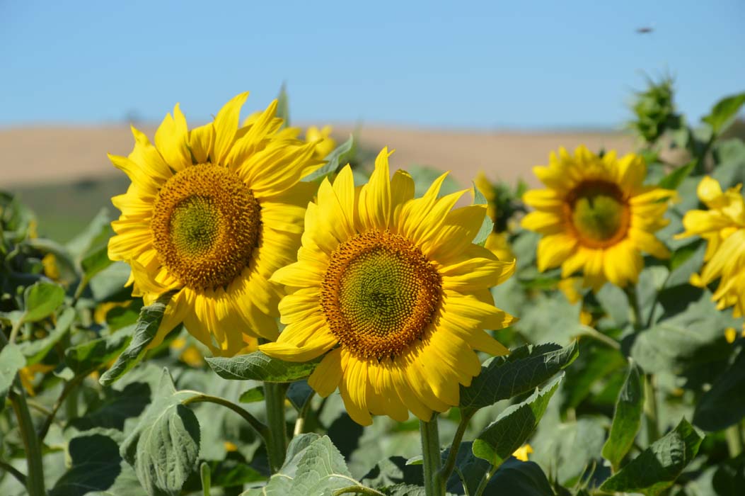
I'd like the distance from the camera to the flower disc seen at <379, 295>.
It's roughly 40.4 inches from the lens.
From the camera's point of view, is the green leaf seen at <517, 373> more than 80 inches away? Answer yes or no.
no
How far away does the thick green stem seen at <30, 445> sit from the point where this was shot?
Looks like 50.5 inches.
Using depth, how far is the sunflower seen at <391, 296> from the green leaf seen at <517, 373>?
That's roughly 4.6 inches.
